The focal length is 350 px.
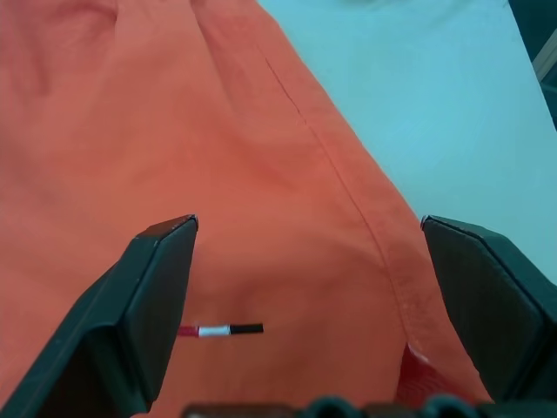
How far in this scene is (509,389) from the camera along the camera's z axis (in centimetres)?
6.5

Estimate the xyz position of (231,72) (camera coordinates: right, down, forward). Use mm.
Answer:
(-26, -72, 179)

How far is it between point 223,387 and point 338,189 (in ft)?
0.262

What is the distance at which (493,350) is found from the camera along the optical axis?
0.070 metres

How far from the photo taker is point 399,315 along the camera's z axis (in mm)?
107

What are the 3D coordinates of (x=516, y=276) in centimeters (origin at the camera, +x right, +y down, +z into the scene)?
(4.6, 1.3, 6.6)

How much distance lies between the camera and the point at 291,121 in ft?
0.519

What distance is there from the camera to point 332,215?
0.128m

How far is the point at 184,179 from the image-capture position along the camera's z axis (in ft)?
0.460

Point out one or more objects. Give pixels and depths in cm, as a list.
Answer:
- small white tag (213, 329): 11.0 cm

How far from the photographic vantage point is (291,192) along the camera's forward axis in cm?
13.6

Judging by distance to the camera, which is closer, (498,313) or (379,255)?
(498,313)

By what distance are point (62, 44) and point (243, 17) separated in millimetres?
102

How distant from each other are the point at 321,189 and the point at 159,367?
8.6cm

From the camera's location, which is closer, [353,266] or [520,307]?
[520,307]

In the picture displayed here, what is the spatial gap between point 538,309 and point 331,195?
3.18 inches

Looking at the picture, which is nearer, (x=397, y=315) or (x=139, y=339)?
(x=139, y=339)

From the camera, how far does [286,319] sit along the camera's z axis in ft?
0.358
